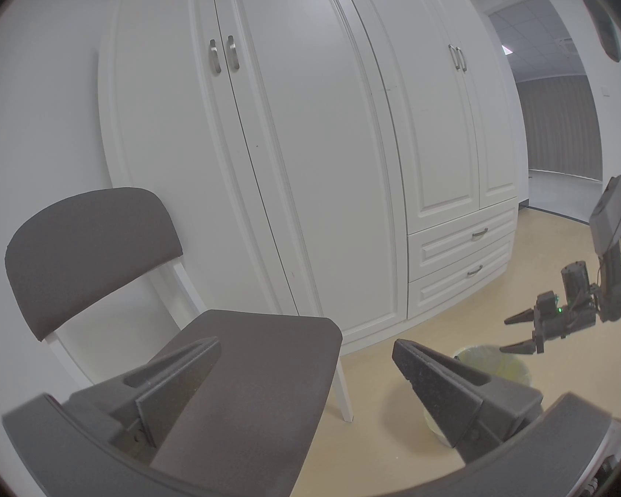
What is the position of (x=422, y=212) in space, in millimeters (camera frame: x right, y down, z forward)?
(361, -117, 558)

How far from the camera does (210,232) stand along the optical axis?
1.486 feet

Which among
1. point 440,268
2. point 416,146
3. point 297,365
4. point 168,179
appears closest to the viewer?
point 297,365

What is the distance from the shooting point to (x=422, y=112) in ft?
1.488

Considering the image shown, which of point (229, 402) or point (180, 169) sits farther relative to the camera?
point (180, 169)

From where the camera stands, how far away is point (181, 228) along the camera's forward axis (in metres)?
0.432

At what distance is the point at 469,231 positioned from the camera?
2.050 feet

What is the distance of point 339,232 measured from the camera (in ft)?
1.723

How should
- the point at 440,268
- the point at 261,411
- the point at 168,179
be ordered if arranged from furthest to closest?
the point at 440,268 → the point at 168,179 → the point at 261,411

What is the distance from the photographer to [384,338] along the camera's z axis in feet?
2.393

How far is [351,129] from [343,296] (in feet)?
1.599

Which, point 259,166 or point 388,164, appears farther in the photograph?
point 388,164

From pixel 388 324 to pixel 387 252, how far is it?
0.315 m

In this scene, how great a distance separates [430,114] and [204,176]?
677 mm

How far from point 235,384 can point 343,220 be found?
445 mm

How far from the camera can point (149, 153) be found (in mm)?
355

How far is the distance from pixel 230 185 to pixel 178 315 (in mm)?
436

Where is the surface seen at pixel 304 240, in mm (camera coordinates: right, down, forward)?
(-15, -23, 512)

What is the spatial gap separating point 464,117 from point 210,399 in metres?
1.013

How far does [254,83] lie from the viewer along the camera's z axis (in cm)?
35.9

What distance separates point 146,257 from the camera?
33.3 cm

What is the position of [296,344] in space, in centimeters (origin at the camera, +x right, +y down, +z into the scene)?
(-2.4, 16.0, 29.7)

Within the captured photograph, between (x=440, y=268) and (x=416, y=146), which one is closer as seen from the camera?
(x=416, y=146)
